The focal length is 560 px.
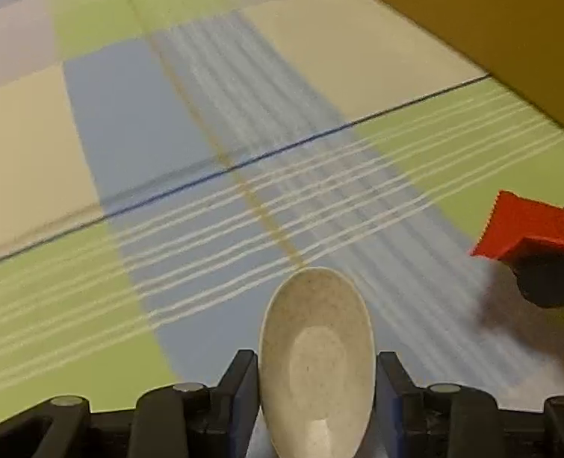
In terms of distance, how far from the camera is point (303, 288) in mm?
159

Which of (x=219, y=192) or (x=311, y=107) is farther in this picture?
(x=311, y=107)

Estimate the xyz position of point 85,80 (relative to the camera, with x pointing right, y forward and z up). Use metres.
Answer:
(-0.136, 0.357, 0.101)

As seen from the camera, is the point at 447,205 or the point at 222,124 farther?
the point at 222,124

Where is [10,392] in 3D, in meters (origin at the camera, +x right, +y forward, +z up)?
(-0.112, 0.202, -0.066)

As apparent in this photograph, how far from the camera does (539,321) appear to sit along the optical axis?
8.45 inches

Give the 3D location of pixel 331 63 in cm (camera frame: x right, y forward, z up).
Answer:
(3.2, 35.9, 11.1)

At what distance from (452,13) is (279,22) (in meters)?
0.129

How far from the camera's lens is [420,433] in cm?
10.3

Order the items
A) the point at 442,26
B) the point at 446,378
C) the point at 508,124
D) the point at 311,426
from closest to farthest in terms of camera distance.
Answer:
the point at 311,426 → the point at 446,378 → the point at 508,124 → the point at 442,26

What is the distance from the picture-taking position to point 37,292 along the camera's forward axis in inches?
9.34

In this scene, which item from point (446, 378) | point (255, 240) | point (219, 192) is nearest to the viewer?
point (446, 378)

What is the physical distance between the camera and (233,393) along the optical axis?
11.7 centimetres

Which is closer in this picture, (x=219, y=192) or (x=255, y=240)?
(x=255, y=240)

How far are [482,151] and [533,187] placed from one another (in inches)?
1.46

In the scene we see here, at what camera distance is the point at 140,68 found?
36.4 cm

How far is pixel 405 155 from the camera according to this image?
0.961 ft

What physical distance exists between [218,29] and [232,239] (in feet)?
0.688

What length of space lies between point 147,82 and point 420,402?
29.8cm

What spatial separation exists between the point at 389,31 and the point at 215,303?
262mm

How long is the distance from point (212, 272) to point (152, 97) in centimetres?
14.9

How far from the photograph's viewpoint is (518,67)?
0.319m

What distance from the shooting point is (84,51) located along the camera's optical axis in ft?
1.262
